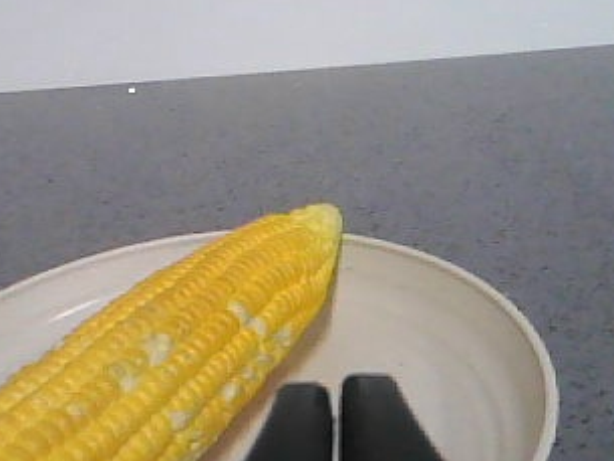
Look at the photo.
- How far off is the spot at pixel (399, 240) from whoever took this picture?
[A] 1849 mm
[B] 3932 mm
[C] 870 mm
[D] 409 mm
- D
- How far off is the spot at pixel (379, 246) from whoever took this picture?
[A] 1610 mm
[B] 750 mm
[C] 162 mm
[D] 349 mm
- D
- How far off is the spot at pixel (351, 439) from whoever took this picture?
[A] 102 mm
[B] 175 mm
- A
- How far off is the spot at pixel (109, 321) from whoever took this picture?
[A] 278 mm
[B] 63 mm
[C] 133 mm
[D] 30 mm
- A
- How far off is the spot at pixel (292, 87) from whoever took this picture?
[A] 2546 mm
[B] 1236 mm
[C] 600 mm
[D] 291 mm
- C
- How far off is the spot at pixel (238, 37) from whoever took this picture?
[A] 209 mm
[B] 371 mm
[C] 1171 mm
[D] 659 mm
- D
